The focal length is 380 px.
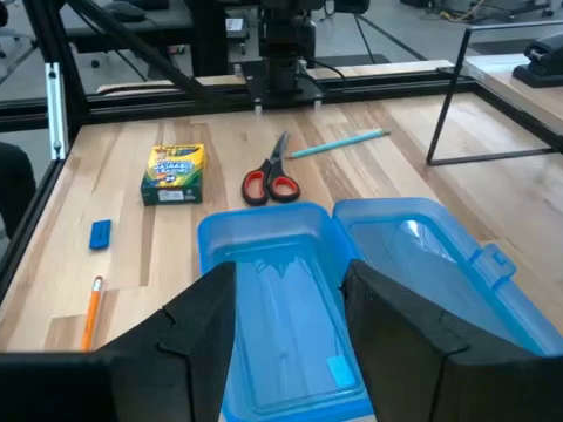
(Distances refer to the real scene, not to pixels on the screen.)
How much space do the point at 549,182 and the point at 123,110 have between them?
658 millimetres

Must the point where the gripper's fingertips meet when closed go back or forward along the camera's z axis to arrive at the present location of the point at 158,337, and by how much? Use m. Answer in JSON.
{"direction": "back", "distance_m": 0.048}

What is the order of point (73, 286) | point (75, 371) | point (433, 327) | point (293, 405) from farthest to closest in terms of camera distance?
point (73, 286) → point (293, 405) → point (433, 327) → point (75, 371)

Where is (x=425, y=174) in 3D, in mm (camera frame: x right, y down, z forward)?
(196, -51, 533)

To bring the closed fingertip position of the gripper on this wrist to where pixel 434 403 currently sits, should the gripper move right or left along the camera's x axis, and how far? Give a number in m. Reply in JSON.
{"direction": "right", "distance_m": 0.022}

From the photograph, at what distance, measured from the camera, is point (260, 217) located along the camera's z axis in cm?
41.7

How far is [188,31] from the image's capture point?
0.940 metres

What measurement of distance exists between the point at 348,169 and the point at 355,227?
0.426 feet

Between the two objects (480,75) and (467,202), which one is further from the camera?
(467,202)

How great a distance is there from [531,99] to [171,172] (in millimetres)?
395

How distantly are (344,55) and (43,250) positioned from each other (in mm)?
3057

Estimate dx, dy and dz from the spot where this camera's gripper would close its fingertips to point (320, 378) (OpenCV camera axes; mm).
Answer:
(28, 116, 196)

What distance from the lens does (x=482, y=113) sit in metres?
0.678

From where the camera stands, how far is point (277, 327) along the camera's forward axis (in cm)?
34.0

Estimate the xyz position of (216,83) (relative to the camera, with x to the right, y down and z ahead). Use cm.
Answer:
(-13.5, -26.1, 76.5)

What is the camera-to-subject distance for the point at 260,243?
0.420 m

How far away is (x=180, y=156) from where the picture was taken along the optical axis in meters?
0.499

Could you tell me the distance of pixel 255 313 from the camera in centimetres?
35.1

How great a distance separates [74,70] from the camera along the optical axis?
58.7 cm

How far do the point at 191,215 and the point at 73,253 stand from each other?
0.140 meters

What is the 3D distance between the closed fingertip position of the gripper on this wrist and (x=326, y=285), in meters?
0.278

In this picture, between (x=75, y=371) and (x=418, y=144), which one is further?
(x=418, y=144)

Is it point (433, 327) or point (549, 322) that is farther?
point (549, 322)

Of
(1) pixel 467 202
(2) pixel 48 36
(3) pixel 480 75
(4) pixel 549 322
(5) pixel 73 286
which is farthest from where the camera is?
(2) pixel 48 36

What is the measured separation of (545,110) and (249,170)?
33.9cm

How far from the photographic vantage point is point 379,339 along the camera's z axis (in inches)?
3.20

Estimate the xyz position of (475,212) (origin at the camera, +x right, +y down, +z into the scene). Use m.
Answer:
(0.234, 0.002, 0.472)
